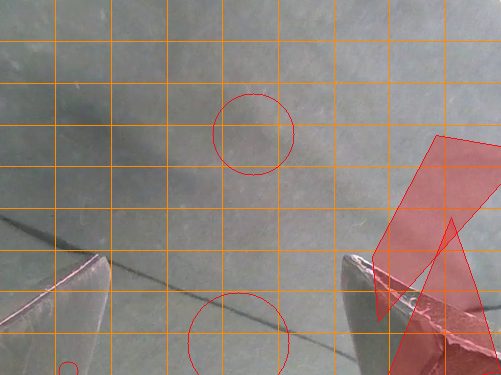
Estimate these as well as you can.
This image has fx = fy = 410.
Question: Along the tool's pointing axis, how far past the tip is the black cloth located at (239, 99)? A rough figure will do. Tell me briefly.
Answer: Approx. 8 centimetres.

